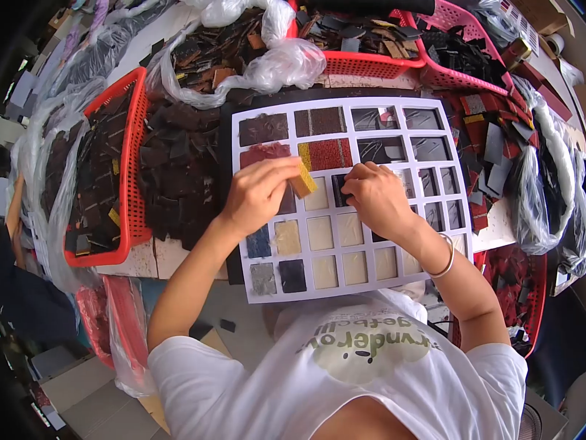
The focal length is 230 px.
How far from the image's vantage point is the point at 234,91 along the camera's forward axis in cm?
38.8

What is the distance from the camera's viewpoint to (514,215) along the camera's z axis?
0.344m

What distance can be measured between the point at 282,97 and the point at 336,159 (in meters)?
0.169

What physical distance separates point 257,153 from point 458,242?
1.302ft

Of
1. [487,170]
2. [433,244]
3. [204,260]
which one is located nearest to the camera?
[433,244]

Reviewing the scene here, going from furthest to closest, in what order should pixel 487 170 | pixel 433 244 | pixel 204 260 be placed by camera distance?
pixel 487 170 > pixel 204 260 > pixel 433 244

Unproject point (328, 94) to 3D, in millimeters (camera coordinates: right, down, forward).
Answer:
(65, -244, 383)

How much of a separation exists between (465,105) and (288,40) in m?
0.399

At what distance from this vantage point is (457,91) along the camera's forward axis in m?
0.361

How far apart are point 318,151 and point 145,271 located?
483 millimetres

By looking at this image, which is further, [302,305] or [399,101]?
[302,305]

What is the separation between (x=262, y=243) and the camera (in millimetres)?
363

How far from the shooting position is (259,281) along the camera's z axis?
0.359 m

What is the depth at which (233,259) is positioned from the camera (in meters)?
0.372

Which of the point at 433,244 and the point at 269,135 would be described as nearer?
the point at 433,244

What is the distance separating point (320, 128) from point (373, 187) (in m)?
0.164

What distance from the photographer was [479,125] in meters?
0.332

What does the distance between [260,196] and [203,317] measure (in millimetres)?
1270

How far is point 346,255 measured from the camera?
0.351 metres

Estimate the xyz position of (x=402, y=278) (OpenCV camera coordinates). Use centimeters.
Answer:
(18.1, 9.7, 33.4)

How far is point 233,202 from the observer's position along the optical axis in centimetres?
27.8

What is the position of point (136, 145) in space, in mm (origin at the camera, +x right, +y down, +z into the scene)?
(-341, -159, 379)

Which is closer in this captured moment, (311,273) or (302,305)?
(311,273)
